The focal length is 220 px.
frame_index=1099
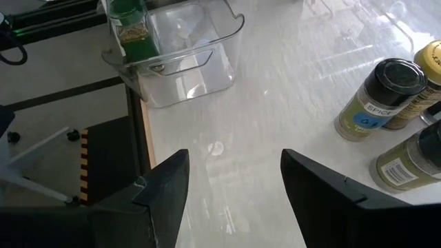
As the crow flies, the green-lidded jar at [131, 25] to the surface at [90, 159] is 115.4 cm.
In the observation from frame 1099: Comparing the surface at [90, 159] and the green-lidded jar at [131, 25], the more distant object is the surface at [90, 159].
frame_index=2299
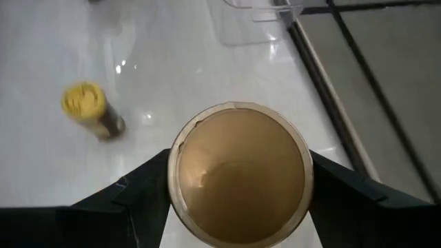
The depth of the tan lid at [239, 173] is 9.1 cm.
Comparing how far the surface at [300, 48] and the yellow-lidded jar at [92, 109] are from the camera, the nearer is the yellow-lidded jar at [92, 109].
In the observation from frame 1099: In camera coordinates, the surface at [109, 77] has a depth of 149.1 cm.
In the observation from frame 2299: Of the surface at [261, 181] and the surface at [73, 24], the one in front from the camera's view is the surface at [261, 181].
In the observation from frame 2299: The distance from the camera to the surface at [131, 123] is 38.4 cm.
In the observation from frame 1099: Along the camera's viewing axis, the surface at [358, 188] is 6.8 cm out.
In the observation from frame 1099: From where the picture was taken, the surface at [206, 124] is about 32.1 cm away.
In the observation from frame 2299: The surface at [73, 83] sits 39.8 cm from the camera.
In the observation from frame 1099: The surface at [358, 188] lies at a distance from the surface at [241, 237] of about 21.0 cm.
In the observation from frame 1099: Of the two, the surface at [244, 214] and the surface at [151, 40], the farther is the surface at [151, 40].
